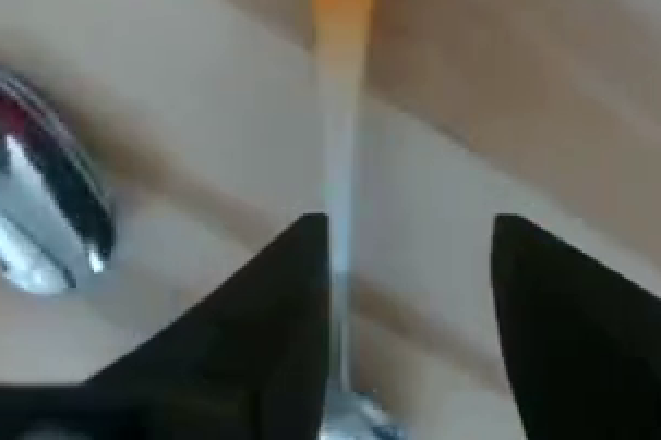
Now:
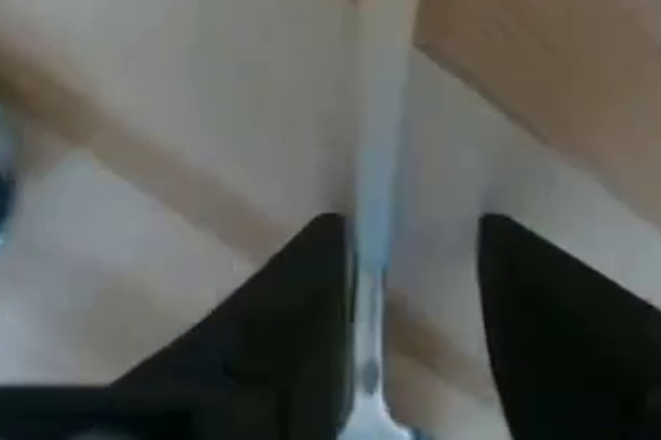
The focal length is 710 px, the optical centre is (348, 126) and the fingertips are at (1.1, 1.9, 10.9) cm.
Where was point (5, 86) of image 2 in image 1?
[110, 157]
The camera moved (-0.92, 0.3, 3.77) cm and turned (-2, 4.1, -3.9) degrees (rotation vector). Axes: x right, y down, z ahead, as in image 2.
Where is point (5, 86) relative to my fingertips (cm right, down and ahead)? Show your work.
Same point in image 1: (110, 157)
Lens distortion: small
Without the rotation = (110, 157) rotated by (2, -4.1, 3.9) degrees = (51, 114)
Parallax in x = 51 − 5 = 46 px
Pixels from centre = 51 − 348 = -297 px
Depth = (focal length × move right − pixels from centre × move ahead) / parallax = (710 × (-0.92) − (-297) × 3.77) / 46 = (-653.2 − (-1119.69)) / 46 = 466.49 / 46 = 10.1 cm
Right of the camera = (x − centre x) × depth / focal length = (5 − 348) × 10.1 / 710 = -4.9 cm
Down from the camera = (y − centre y) × depth / focal length = (86 − 126) × 10.1 / 710 = -0.6 cm
From the fingertips = (right, down, depth) − fingertips = (-4.9, -0.6, 10.1) − (1.1, 1.9, 10.9) = (-6.0, -2.5, -0.8) cm
Between the fingers? no
